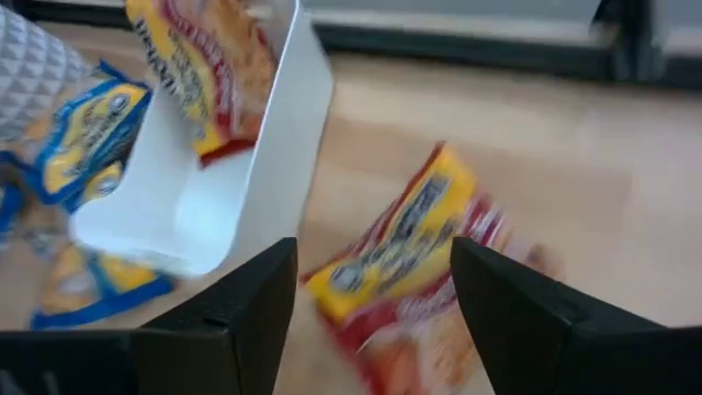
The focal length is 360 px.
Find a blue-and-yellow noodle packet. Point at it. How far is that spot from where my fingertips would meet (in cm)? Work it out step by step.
Where the fingertips would meet: pixel (382, 257), depth ≈ 10.9 cm
Blue-and-yellow noodle packet: pixel (81, 135), depth ≈ 34.2 cm
Ahead = object depth - fingertip depth = 34.2 - 10.9 = 23.3 cm
Right of the fingertips ≈ -26.8 cm
Down from the fingertips ≈ -7.7 cm
Distance = √(ahead² + right² + down²) = √(23.3² + (-26.8)² + (-7.7)²) = 36.3 cm
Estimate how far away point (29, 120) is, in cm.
36.5
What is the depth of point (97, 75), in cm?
38.0
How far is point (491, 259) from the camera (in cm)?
8.7
